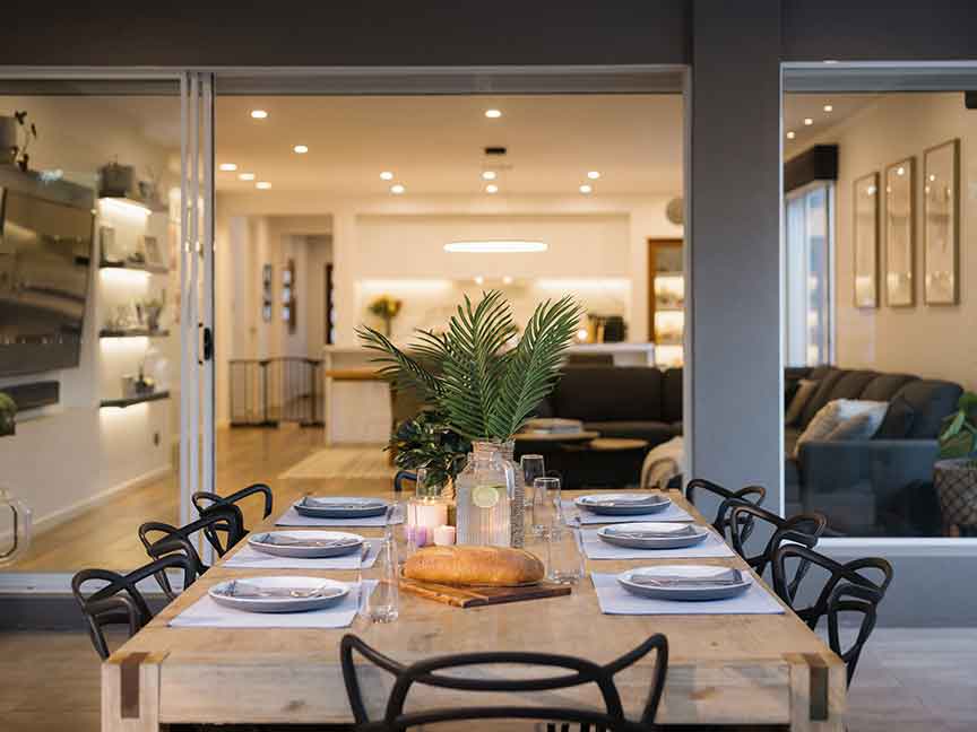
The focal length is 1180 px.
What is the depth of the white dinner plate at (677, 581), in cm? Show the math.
Endpoints: (618, 582), (750, 582)
Real size ≈ 26.0 cm
Apparent size = 750 - 618 = 132 px
Distance = focal length · real size / apparent size = 1180 · 26.0 / 132 = 232.4 cm
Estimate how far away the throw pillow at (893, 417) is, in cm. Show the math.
Endpoints: (902, 399), (885, 439)
Real size ≈ 18.8 cm
Apparent size = √((902 - 885)² + (439 - 399)²) = 43 px
Distance = focal length · real size / apparent size = 1180 · 18.8 / 43 = 515.9 cm
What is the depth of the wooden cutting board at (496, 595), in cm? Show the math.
Endpoints: (400, 588), (570, 593)
Real size ≈ 32.5 cm
Apparent size = √((570 - 400)² + (593 - 588)²) = 170 px
Distance = focal length · real size / apparent size = 1180 · 32.5 / 170 = 225.6 cm
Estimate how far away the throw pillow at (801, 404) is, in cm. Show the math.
Endpoints: (811, 379), (787, 425)
Real size ≈ 22.8 cm
Apparent size = √((811 - 787)² + (425 - 379)²) = 52 px
Distance = focal length · real size / apparent size = 1180 · 22.8 / 52 = 517.4 cm
